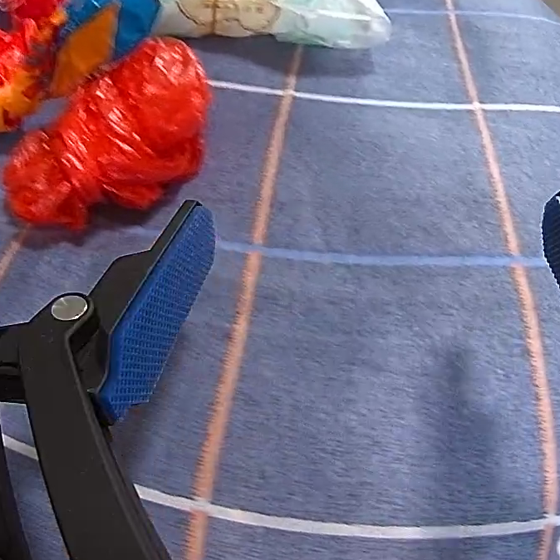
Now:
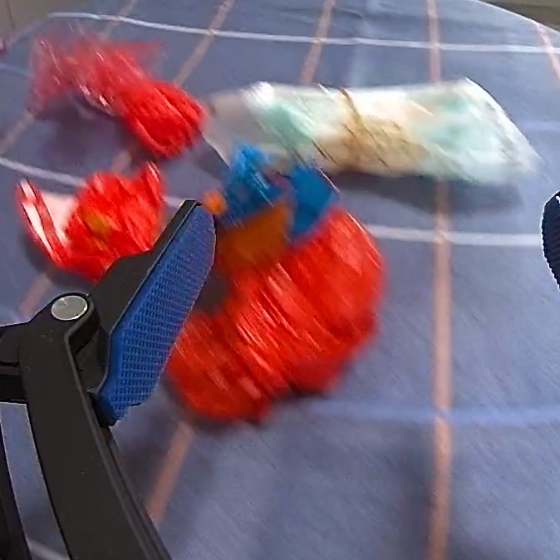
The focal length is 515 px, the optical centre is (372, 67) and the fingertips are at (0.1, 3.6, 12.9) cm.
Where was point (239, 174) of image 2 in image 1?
out of view
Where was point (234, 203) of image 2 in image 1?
[71, 14]
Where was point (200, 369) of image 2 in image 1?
[29, 179]
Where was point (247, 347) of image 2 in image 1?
[68, 153]
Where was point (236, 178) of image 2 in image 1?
out of view
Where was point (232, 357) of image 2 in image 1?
[55, 165]
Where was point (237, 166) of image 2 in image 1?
out of view
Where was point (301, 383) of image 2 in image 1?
[115, 194]
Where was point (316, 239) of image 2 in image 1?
[142, 54]
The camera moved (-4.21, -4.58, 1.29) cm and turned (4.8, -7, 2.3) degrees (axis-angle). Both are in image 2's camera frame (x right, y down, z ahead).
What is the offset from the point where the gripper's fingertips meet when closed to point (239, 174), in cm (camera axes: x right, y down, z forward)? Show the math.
In image 1: out of view, so can't triangulate
Depth ≈ 16.6 cm
Right of the camera ≈ -4.4 cm
Down from the camera ≈ 3.6 cm
From the fingertips = (right, down, depth) - fingertips = (-4.4, 3.6, 16.6) - (0.1, 3.6, 12.9) = (-4.5, 0.0, 3.7) cm
Is that point where the fingertips would close? no
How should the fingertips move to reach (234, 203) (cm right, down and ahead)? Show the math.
In image 1: (71, 14)
Lens distortion: too large to triangulate
Depth ≈ 16.4 cm
Right of the camera ≈ -4.6 cm
Down from the camera ≈ 4.6 cm
From the fingertips = (right, down, depth) - fingertips = (-4.6, 4.6, 16.4) - (0.1, 3.6, 12.9) = (-4.7, 1.0, 3.5) cm
Is that point where the fingertips would close? no
